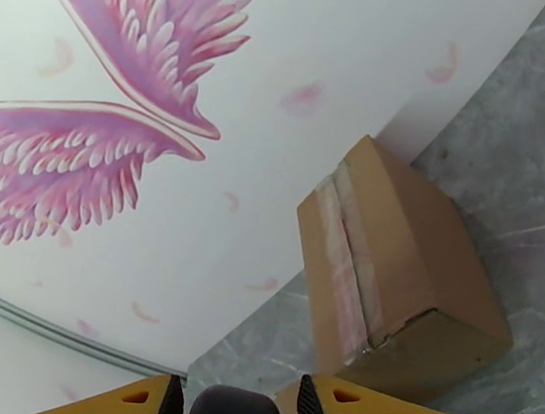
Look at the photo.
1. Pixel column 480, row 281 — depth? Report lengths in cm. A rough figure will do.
Around 38 cm
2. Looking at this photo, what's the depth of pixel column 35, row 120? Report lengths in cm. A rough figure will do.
Around 53 cm
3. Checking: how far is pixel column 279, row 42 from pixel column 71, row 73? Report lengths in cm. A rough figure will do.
Around 28 cm
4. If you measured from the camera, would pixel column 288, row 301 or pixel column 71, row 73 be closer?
Pixel column 71, row 73
